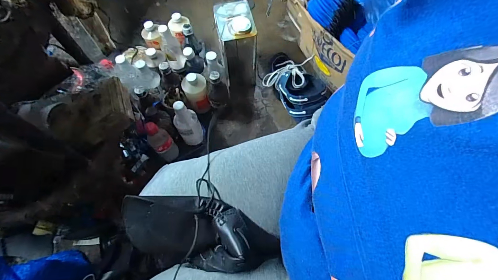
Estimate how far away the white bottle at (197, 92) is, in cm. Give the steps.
Edges: (191, 72), (199, 113)
Actual size ≈ 13.1 cm
Size in pixels = sqrt((199 - 191)^2 + (113 - 72)^2) = 42 px
Focal length ≈ 270 px
Depth = focal length * actual size / size in pixels = 270 * 13.1 / 42 = 84.2 cm
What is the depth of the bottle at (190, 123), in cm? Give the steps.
Edges: (176, 101), (197, 144)
Actual size ≈ 14.2 cm
Size in pixels = sqrt((197 - 176)^2 + (144 - 101)^2) = 48 px
Depth = focal length * actual size / size in pixels = 270 * 14.2 / 48 = 79.9 cm
